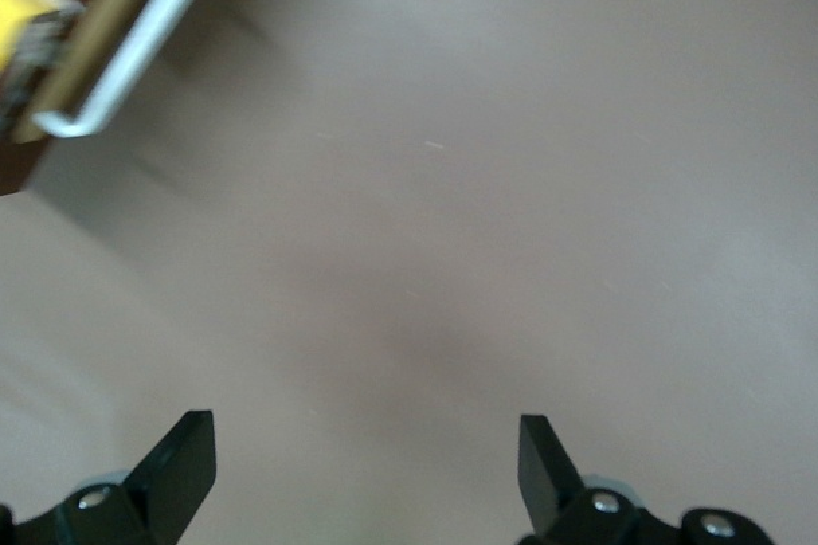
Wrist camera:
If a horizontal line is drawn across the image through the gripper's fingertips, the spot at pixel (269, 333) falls above it.
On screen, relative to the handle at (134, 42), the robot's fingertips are lower.
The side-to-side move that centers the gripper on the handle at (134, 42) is 16.5 centimetres left.
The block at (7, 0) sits 35.0 centimetres from the gripper's fingertips.
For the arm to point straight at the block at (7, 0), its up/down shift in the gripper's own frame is 18.8 centimetres up.
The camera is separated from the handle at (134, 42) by 33.7 centimetres.
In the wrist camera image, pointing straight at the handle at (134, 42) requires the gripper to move up.
